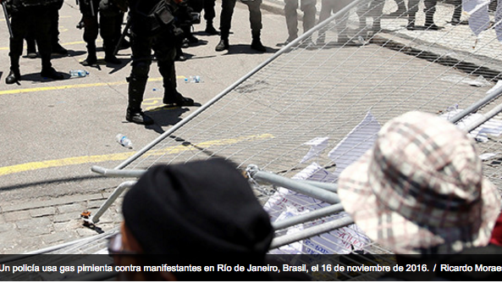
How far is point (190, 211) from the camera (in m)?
1.219
